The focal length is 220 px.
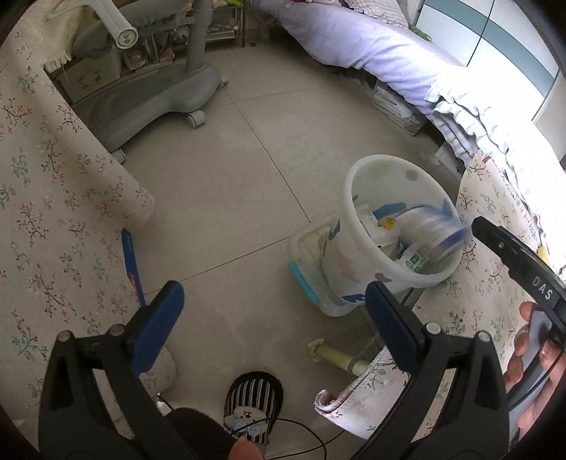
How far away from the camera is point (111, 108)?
564 millimetres

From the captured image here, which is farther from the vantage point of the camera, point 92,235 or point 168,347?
point 168,347

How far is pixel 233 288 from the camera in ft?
1.514

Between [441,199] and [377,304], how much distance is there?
265mm

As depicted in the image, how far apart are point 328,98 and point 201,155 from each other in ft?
2.028

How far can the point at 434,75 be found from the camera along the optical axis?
41.4 centimetres

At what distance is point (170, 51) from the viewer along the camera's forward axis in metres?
0.909

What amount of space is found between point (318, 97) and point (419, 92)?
0.460m

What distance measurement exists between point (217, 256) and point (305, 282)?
22.9 centimetres

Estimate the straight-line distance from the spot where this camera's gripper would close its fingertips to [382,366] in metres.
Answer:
0.142

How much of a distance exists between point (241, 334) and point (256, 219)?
0.278 metres

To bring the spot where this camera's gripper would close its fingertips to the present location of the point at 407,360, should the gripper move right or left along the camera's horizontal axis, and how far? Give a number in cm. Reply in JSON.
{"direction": "right", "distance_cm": 4.9}

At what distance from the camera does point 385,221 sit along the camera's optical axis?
29.4 cm

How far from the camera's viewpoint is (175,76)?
65.7 cm

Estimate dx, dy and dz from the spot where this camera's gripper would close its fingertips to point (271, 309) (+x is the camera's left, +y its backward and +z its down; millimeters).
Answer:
(6, -318, 154)

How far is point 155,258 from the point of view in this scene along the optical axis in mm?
473

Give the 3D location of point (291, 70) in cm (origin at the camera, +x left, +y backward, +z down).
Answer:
(-8.9, -94.6, -80.2)

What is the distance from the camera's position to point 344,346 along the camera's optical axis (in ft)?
1.374

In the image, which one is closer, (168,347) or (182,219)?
(168,347)

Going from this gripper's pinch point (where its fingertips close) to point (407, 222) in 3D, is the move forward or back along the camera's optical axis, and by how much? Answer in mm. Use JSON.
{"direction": "forward", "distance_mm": 132}

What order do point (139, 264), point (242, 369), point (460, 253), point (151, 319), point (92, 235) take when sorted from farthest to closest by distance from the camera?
point (139, 264) → point (242, 369) → point (92, 235) → point (460, 253) → point (151, 319)

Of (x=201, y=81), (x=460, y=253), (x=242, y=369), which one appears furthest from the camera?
(x=201, y=81)

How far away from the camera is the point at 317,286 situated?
356 millimetres

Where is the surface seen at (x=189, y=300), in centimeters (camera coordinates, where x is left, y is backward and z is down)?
(19.1, -43.9, 17.4)

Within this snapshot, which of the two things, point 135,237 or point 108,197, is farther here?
point 135,237

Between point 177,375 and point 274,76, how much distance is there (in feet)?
3.948

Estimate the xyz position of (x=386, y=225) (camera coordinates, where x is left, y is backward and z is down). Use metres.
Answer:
(-0.163, -0.289, 0.004)
